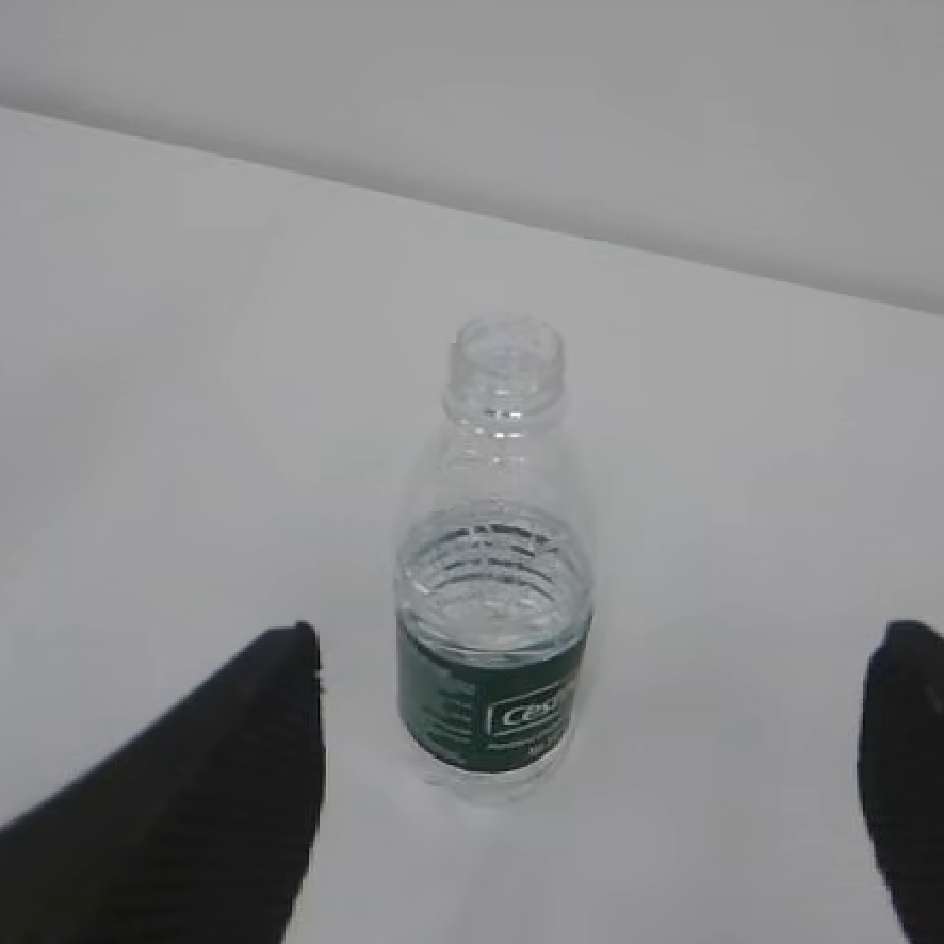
A gripper closing on the bottle at (493, 587) needs an opening of about 56 millimetres.
From the lens, the bottle at (493, 587) is about 295 millimetres away.
